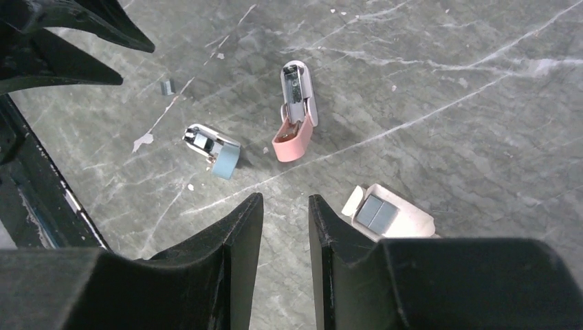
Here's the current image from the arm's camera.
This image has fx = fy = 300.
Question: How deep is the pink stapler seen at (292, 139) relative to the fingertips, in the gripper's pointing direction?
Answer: 7.0 cm

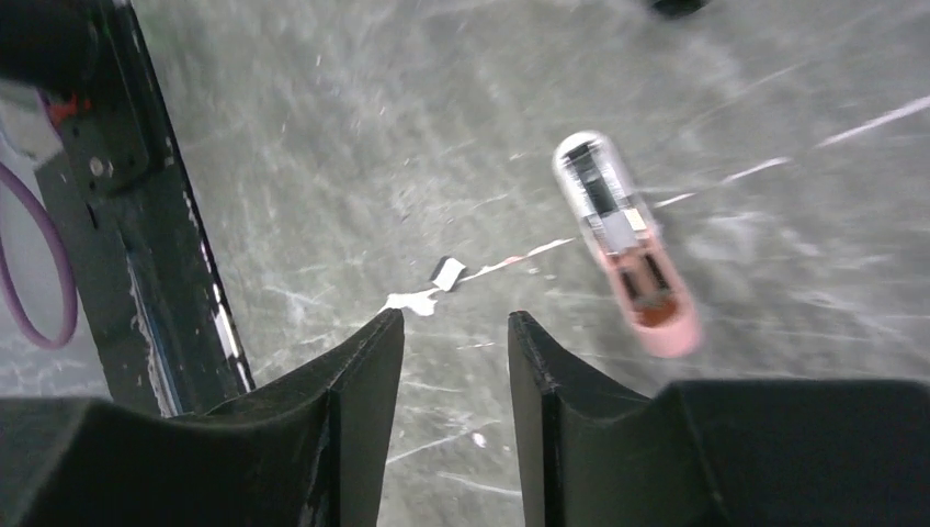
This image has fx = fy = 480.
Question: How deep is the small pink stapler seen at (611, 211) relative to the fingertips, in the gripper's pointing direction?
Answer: 7.9 cm

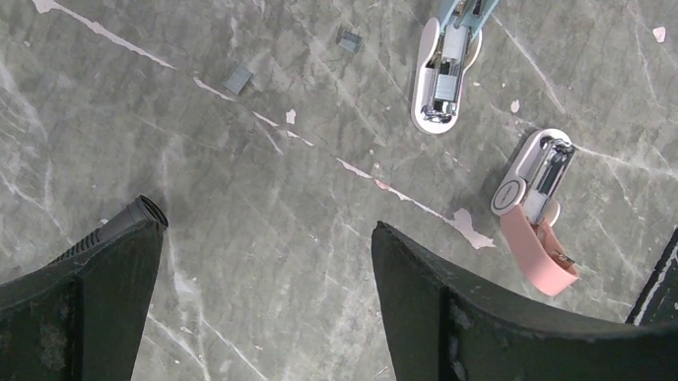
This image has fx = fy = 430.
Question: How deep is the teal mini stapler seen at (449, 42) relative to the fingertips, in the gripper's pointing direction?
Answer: 13.5 cm

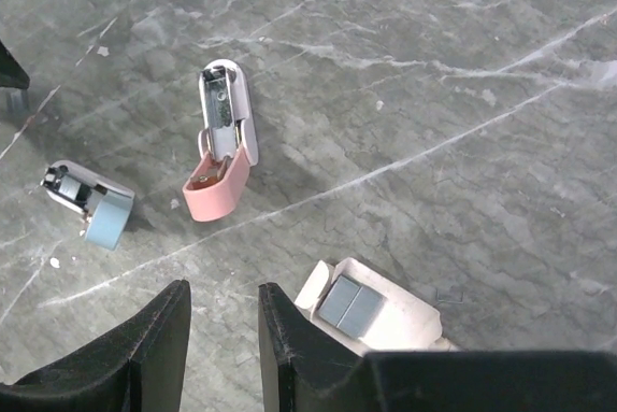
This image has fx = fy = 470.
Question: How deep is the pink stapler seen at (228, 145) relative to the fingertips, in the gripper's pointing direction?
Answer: 12.1 cm

